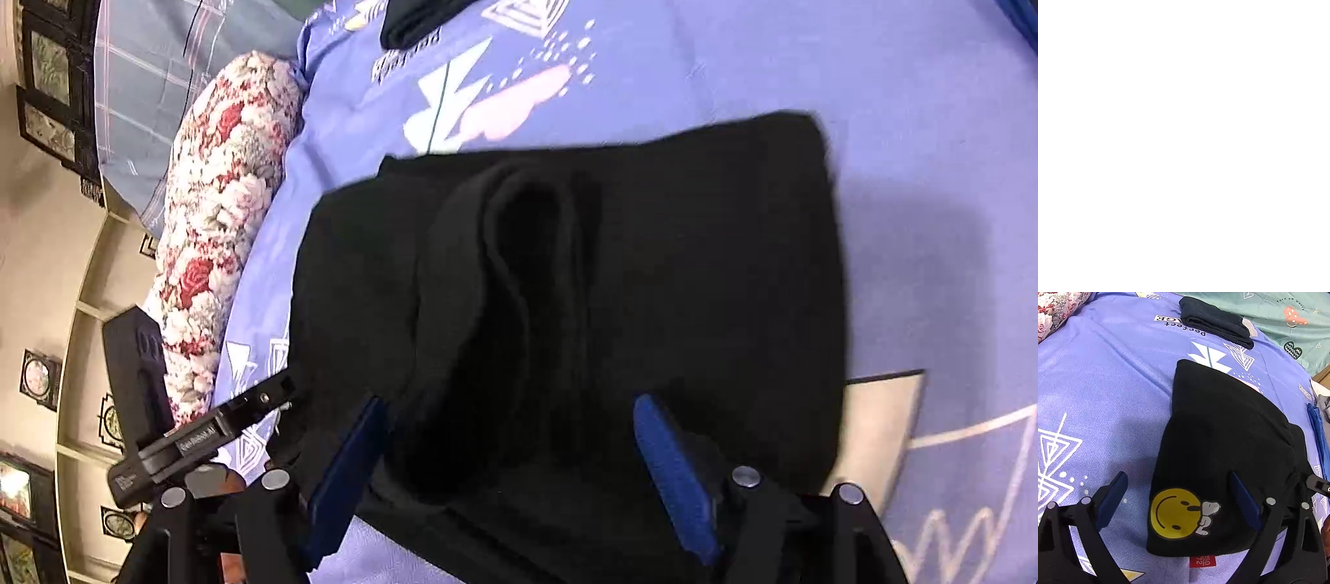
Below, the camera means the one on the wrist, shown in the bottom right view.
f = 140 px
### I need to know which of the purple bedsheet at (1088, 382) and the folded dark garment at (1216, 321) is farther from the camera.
folded dark garment

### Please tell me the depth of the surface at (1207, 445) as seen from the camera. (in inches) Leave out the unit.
4.5

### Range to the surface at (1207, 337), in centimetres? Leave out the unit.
26.1

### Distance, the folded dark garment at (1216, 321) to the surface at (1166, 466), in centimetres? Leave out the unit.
35.1

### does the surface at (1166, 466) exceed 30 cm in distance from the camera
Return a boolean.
false

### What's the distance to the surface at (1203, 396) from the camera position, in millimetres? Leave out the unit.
132

